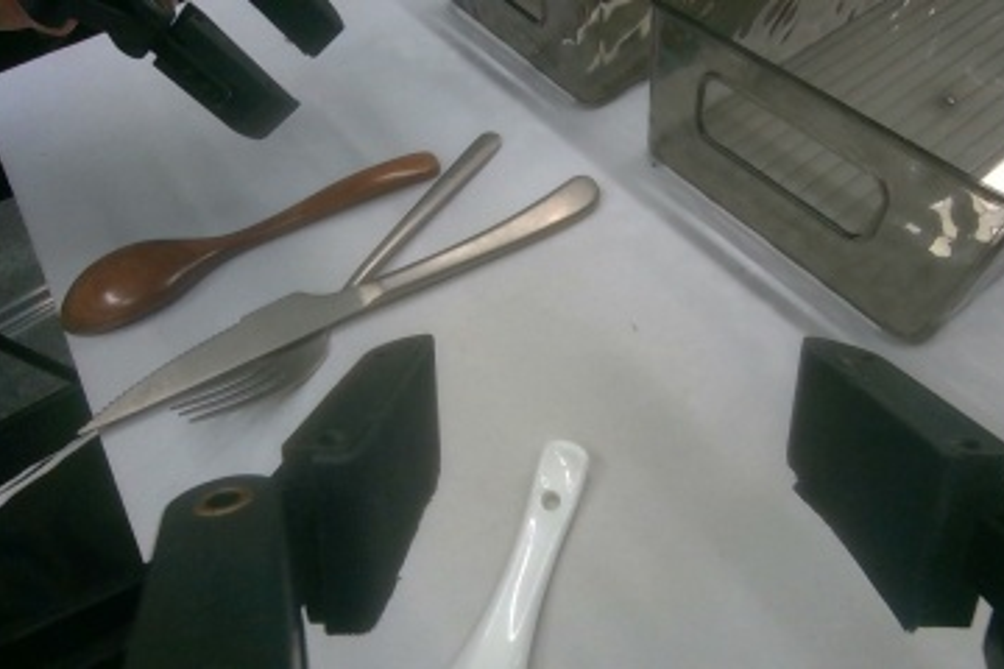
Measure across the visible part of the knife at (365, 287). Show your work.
Actual size ≈ 21.9 cm
Edge pixels: (117, 396), (598, 186)
Size in pixels = √((598 − 117)² + (396 − 186)²) = 525 px
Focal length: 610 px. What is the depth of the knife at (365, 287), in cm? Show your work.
Distance from the camera = focal length × actual size / size in pixels = 610 × 21.9 / 525 = 25.4 cm
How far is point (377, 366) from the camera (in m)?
0.094
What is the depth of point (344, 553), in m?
0.071
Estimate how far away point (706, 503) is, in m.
0.202
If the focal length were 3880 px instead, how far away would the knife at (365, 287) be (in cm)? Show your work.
Distance from the camera = focal length × actual size / size in pixels = 3880 × 21.9 / 525 = 161.9 cm
